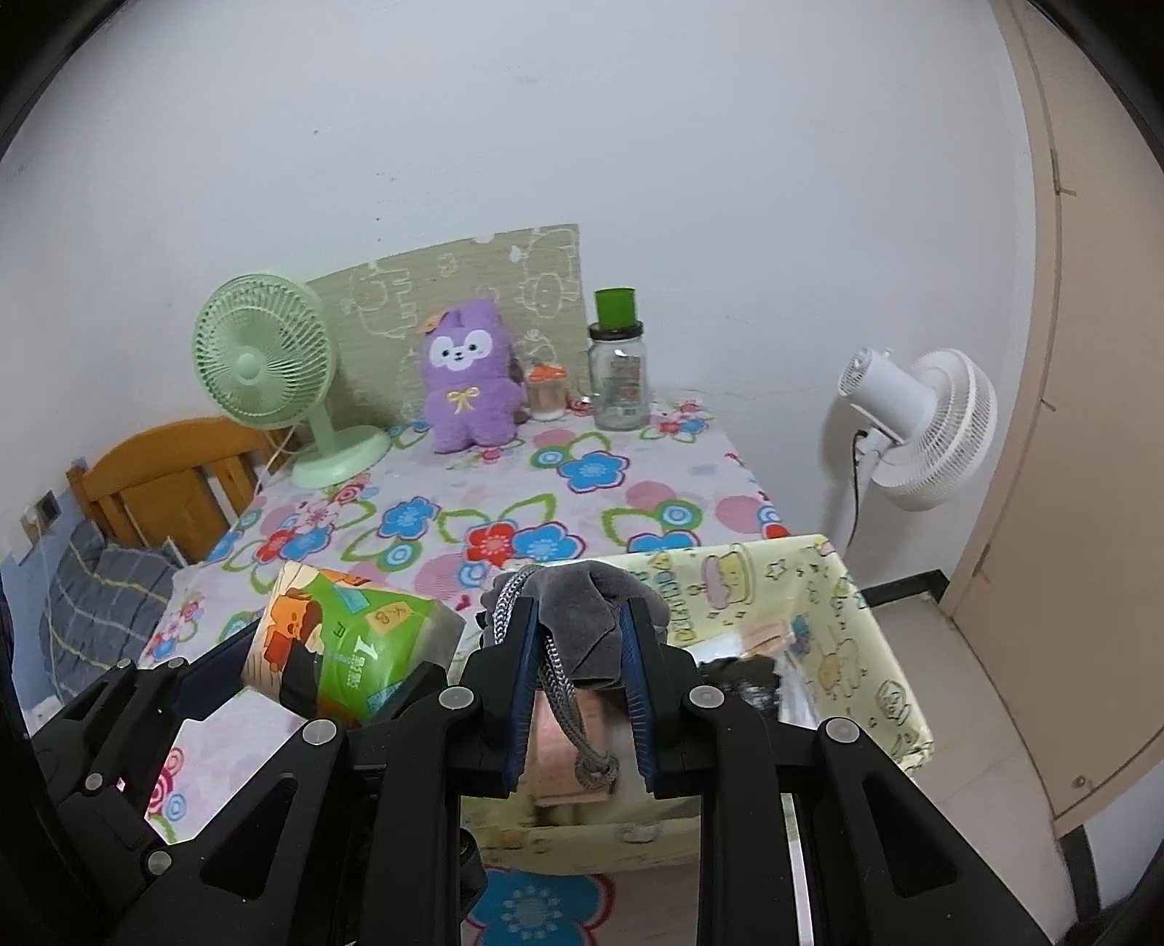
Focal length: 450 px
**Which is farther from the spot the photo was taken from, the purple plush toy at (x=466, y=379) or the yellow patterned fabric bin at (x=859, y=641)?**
The purple plush toy sits farther back.

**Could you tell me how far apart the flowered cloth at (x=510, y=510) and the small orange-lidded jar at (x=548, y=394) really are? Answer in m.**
About 0.229 metres.

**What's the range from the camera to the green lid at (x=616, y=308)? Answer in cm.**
Roughly 51.4 centimetres.

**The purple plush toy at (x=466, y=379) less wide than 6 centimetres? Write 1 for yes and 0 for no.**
0

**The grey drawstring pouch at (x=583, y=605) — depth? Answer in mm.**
The camera is 120 millimetres from the grey drawstring pouch at (x=583, y=605).

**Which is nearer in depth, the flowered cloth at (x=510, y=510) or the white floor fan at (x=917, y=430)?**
The flowered cloth is closer to the camera.

